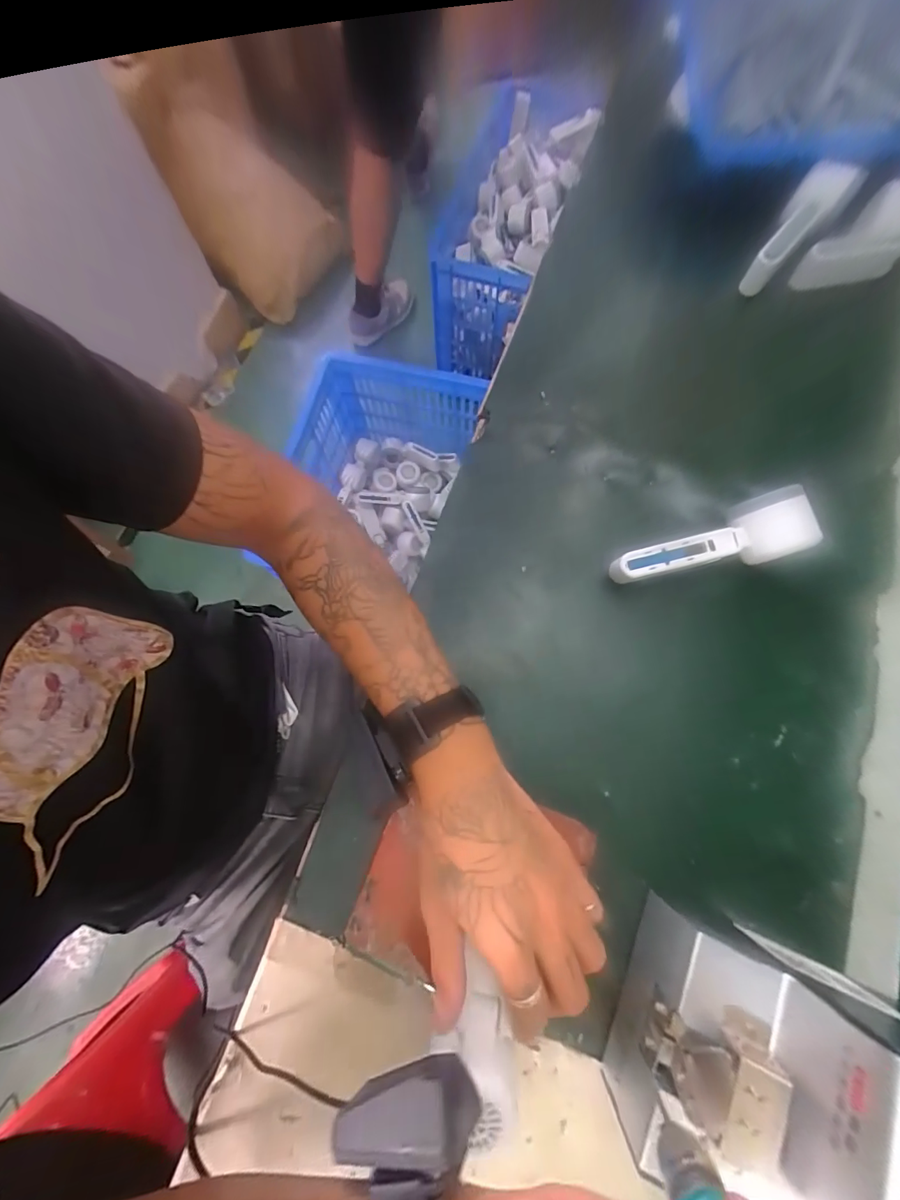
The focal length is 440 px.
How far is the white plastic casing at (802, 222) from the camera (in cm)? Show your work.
Edges: (846, 165), (740, 294)
Real span ≈ 18.2 cm
Span in pixels = √((846 - 740)² + (294 - 165)²) = 167 px
Depth = focal length × real span / span in pixels = 440 × 18.2 / 167 = 48.0 cm
